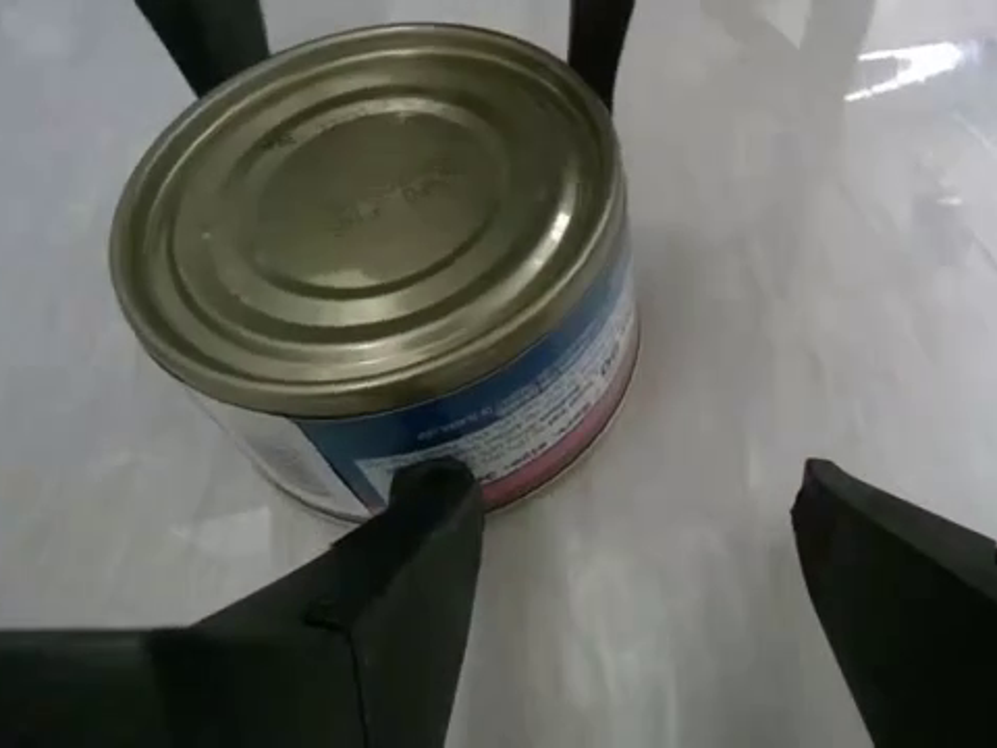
how do i move the hand so it points straight at the top tin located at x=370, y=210, left/right and up/down
Round it. Left 2 inches / up 2 inches
